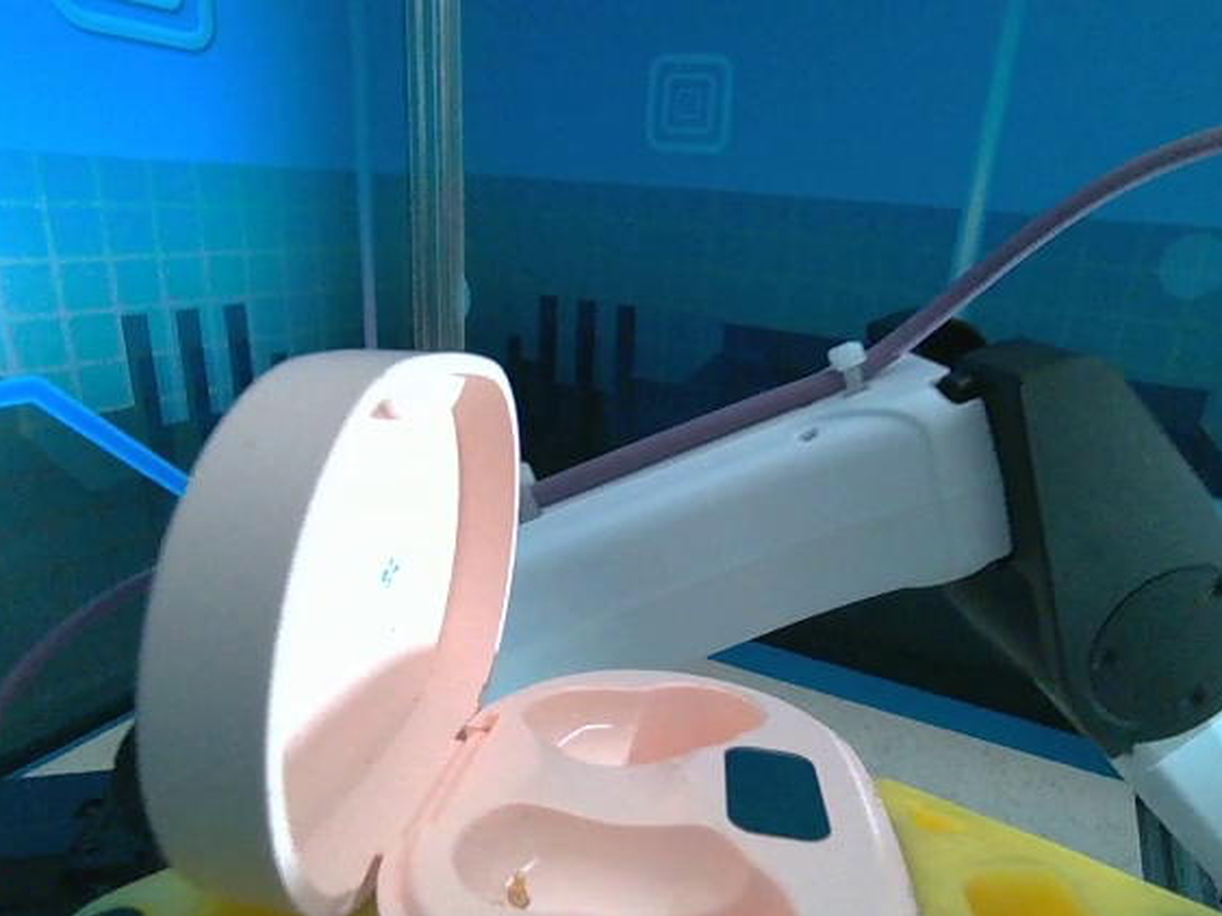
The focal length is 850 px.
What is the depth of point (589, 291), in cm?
80.5
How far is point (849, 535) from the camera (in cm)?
22.2
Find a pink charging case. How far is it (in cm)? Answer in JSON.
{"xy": [582, 858], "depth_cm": 6.5}
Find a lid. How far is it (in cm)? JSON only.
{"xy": [250, 780], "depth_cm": 4.7}
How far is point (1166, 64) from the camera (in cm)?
56.0
